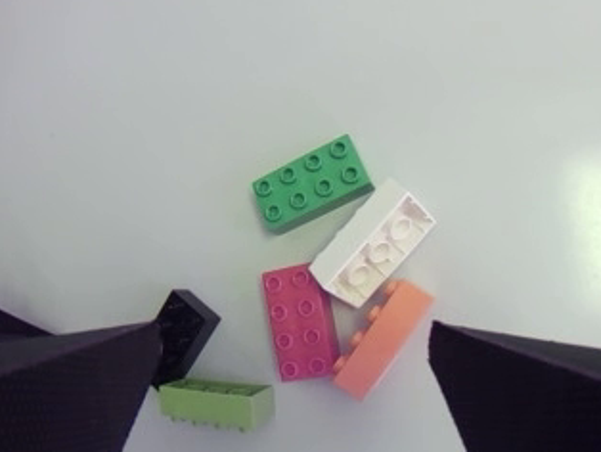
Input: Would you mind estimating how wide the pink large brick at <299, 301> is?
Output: roughly 0.035 metres
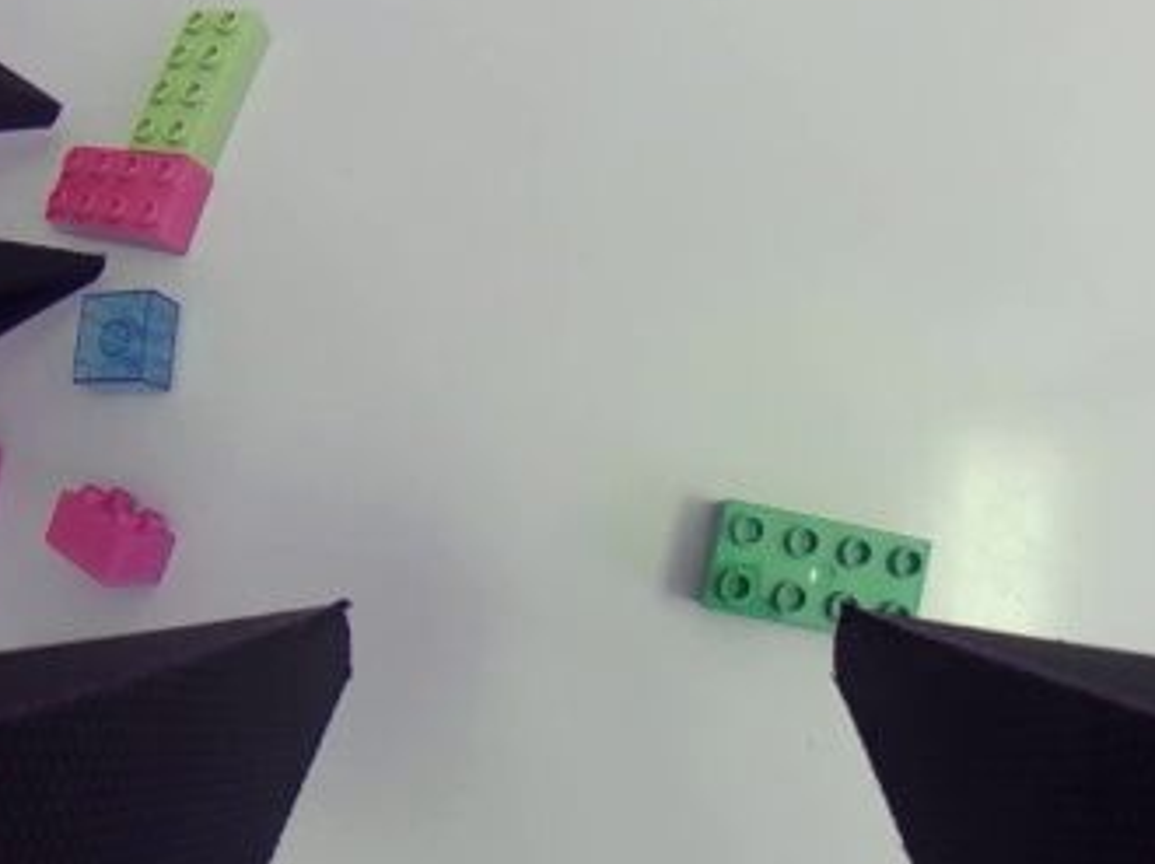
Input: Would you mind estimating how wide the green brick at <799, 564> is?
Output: roughly 0.029 metres
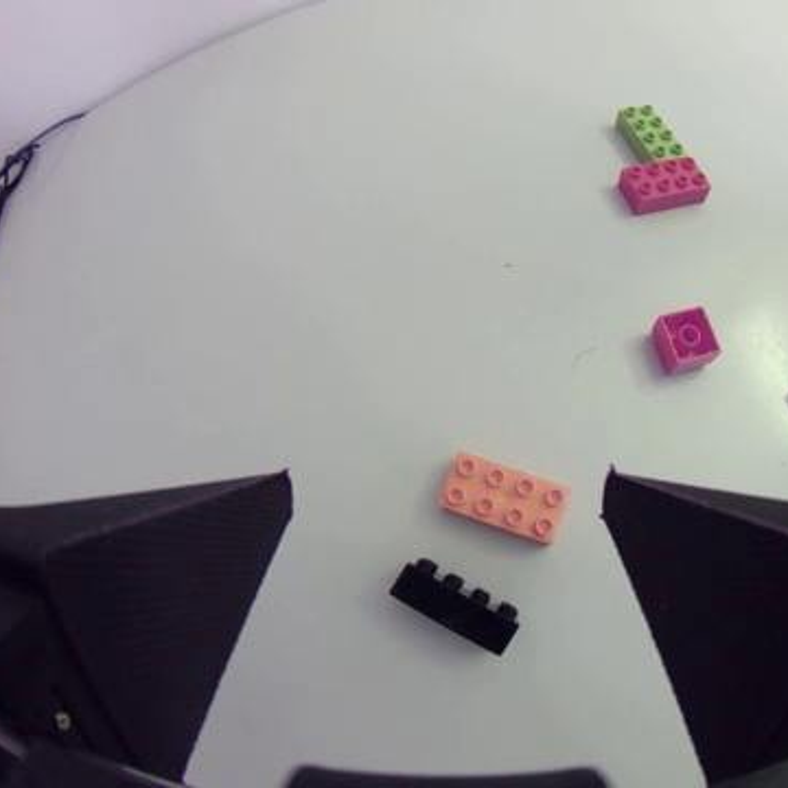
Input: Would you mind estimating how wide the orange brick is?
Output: roughly 0.032 metres
